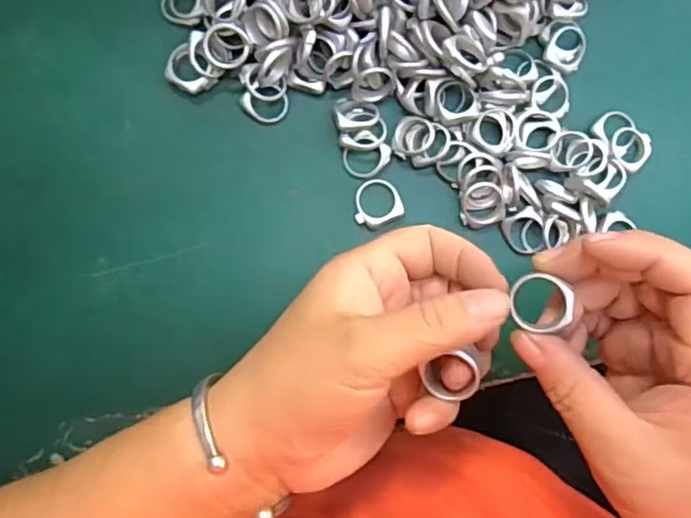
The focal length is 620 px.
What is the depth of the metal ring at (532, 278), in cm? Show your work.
Edges: (509, 303), (576, 303)
Physical size ≈ 2.5 cm
Apparent size = 576 - 509 = 67 px
Distance from the camera = focal length × physical size / apparent size = 620 × 2.5 / 67 = 23.1 cm
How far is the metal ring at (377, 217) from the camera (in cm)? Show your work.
Edges: (376, 178), (376, 230)
Physical size ≈ 2.5 cm
Apparent size = 230 - 178 = 52 px
Distance from the camera = focal length × physical size / apparent size = 620 × 2.5 / 52 = 29.8 cm
